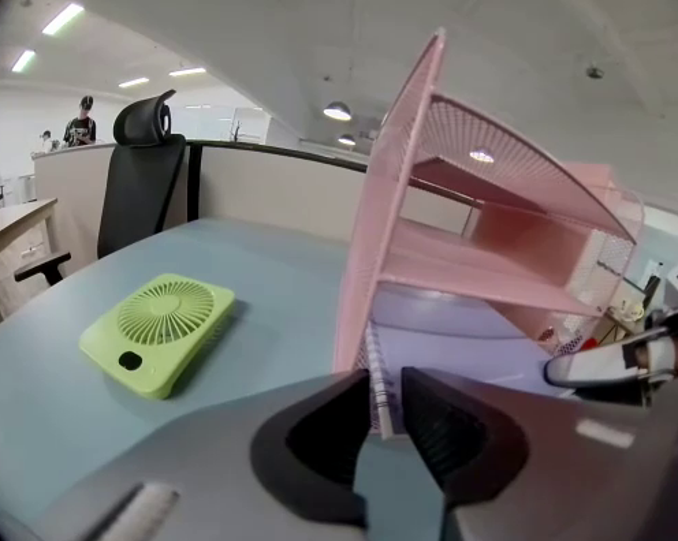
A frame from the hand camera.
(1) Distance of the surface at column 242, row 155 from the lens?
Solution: The surface at column 242, row 155 sits about 59.5 centimetres away.
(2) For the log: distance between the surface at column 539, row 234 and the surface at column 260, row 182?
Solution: About 71.7 centimetres.
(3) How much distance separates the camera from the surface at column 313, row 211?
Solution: I'd estimate 65.7 centimetres.
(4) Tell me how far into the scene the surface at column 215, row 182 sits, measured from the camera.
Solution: The camera is 63.2 centimetres from the surface at column 215, row 182.
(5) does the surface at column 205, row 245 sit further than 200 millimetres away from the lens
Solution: Yes.
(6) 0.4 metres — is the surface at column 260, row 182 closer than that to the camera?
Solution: No.
